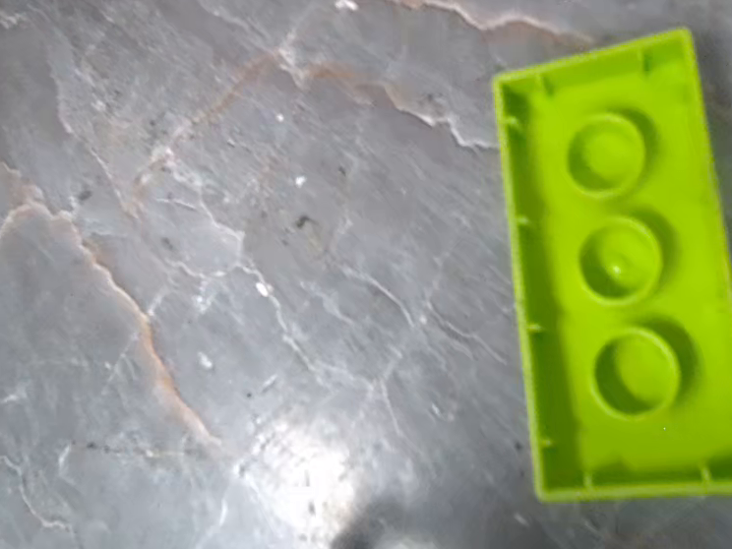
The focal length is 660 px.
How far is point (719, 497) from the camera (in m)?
0.101
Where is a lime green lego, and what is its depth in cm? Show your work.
Location: (640, 383)
Opposite edges: (578, 56), (654, 495)
Size in the image = sqrt((654 - 578)^2 + (495 - 56)^2) = 446 px
Actual size ≈ 6.4 cm
Distance from the camera = focal length * actual size / size in the image = 660 * 6.4 / 446 = 9.5 cm
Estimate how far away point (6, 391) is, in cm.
15.6
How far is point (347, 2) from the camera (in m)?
0.142
